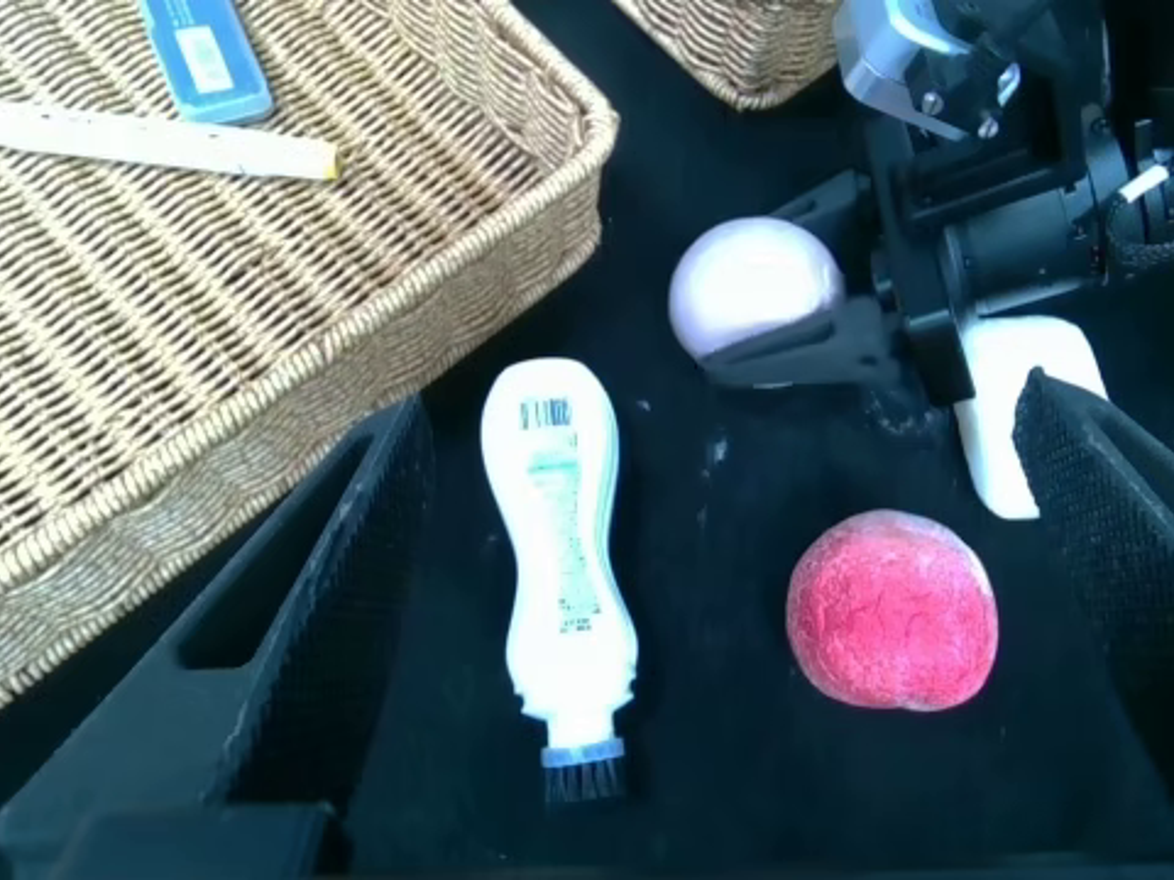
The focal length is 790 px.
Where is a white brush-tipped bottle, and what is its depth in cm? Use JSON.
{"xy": [546, 429], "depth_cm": 27.4}
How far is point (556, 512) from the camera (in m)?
0.265
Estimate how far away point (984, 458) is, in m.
0.319
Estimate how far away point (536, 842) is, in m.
0.260
